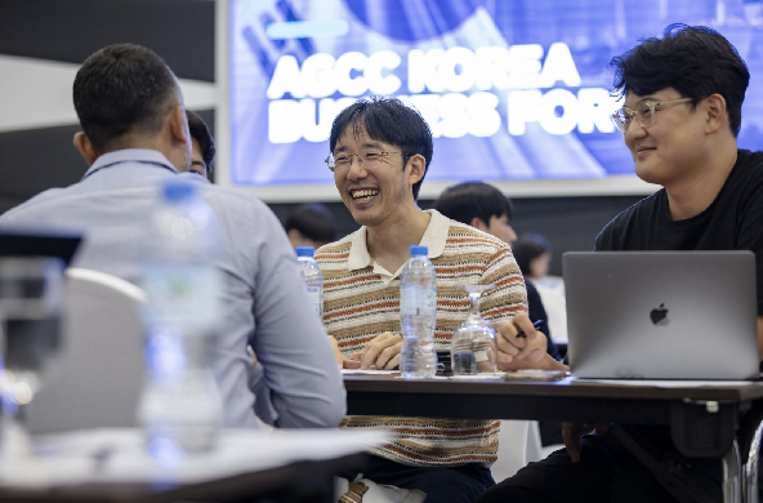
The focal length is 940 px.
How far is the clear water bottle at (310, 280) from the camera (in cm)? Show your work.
Opposite edges: (300, 246), (322, 317)
True size: about 20.2 cm
Size in the image = sqrt((322 - 300)^2 + (317 - 246)^2) = 74 px
Depth = focal length * true size / size in the image = 940 * 20.2 / 74 = 256.6 cm
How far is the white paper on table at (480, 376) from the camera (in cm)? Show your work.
Opposite edges: (450, 376), (504, 376)
True size: about 11.5 cm
Size in the image = 504 - 450 = 54 px
Depth = focal length * true size / size in the image = 940 * 11.5 / 54 = 200.2 cm
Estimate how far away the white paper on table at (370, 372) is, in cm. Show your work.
Opposite edges: (341, 371), (400, 372)
True size: about 13.7 cm
Size in the image = sqrt((400 - 341)^2 + (372 - 371)^2) = 59 px
Depth = focal length * true size / size in the image = 940 * 13.7 / 59 = 218.3 cm
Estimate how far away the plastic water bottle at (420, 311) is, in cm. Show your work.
Opposite edges: (418, 245), (418, 377)
True size: about 31.4 cm
Size in the image = 377 - 245 = 132 px
Depth = focal length * true size / size in the image = 940 * 31.4 / 132 = 223.6 cm
